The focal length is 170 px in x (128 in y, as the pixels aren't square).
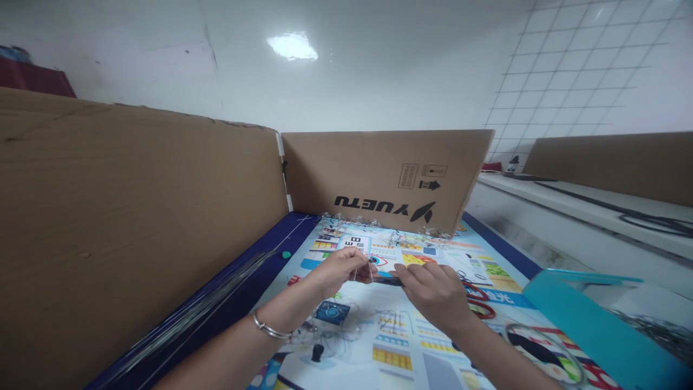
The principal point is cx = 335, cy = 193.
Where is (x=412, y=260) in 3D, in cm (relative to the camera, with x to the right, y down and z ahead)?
(21.7, 25.3, 48.4)

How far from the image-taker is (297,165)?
687 mm

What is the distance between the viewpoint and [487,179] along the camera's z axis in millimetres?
864

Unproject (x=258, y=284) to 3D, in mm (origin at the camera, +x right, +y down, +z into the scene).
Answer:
(-182, 284, 400)

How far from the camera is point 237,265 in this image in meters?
0.450

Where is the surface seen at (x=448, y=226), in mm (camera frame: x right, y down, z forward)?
(379, 148, 576)

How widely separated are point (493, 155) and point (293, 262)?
4.373 ft

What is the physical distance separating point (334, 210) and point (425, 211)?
1.124ft

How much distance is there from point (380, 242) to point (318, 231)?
21.8cm

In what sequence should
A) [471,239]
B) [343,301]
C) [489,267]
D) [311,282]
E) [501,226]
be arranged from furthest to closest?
[501,226], [471,239], [489,267], [343,301], [311,282]

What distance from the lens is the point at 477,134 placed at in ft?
1.460

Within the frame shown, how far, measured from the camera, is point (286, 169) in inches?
28.85

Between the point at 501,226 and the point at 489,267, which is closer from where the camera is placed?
the point at 489,267

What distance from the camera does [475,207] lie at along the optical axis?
927 mm

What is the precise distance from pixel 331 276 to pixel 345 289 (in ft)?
0.551

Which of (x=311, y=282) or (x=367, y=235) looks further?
(x=367, y=235)

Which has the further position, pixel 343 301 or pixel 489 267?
pixel 489 267

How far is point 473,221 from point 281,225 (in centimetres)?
90.1

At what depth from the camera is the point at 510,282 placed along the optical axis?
0.413 metres

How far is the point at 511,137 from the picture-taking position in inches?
38.06

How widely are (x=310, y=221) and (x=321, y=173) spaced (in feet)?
0.890

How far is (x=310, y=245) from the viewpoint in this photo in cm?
54.7

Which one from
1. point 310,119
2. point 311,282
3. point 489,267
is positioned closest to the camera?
point 311,282
